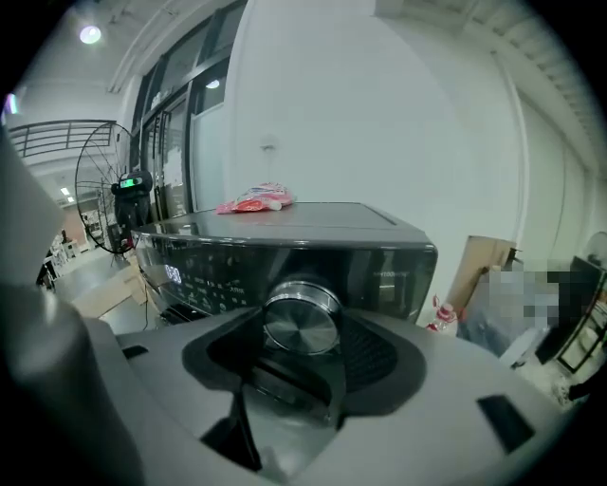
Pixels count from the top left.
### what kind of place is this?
a big indoor room with white walls

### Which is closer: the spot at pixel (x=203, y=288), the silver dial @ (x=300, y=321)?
The silver dial @ (x=300, y=321).

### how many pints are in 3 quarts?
there are 6 pints in 3 quarts.

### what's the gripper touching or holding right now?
it looks like it's closed around the round metallic knob on the front of the black appliance.

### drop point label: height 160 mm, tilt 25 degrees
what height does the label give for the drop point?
160 mm

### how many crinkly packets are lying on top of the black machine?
there's one packet on top of it.

